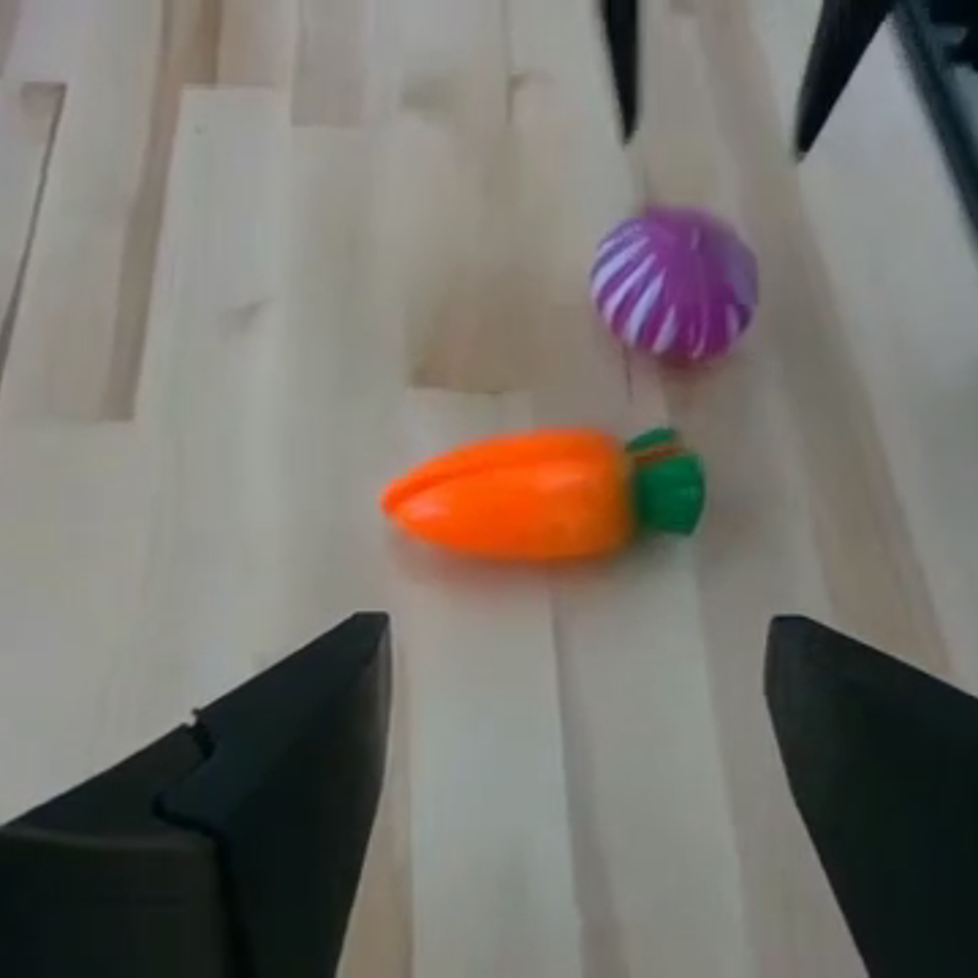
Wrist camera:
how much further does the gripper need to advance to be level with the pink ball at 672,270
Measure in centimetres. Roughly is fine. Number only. 19
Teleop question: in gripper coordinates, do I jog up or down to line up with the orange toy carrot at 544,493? down
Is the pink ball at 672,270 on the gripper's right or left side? right
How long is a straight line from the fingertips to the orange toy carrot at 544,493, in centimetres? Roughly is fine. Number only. 14
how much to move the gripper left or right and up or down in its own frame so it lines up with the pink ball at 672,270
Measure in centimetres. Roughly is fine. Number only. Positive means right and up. [4, 3]
